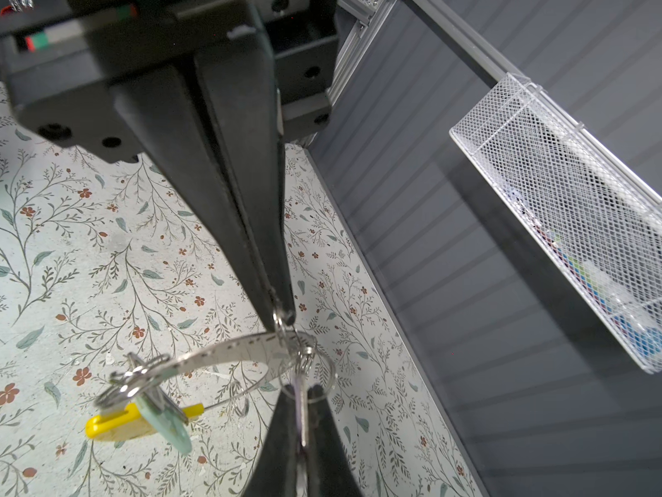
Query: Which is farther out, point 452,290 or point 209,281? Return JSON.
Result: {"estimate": "point 452,290"}
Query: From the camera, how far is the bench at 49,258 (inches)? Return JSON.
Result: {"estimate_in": 13.9}
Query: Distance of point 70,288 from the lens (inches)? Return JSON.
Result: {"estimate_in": 13.8}
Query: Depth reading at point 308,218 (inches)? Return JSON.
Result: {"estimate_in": 28.6}
